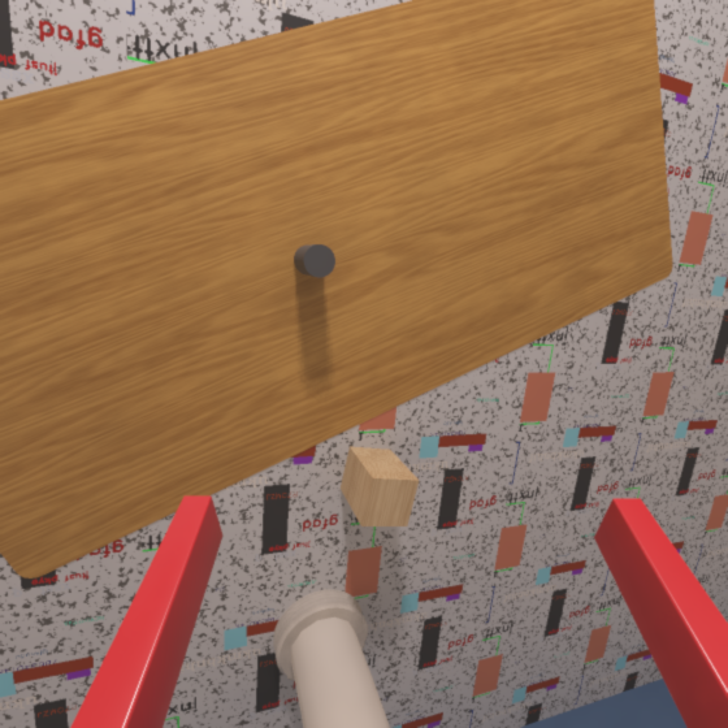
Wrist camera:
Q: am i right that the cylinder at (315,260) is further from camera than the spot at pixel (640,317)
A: No
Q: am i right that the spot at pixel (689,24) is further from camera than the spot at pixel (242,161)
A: Yes
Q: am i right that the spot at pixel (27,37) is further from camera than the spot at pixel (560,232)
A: No
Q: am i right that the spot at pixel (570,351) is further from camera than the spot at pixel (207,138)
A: Yes
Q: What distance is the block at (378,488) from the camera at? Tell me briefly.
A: 34.3 cm.
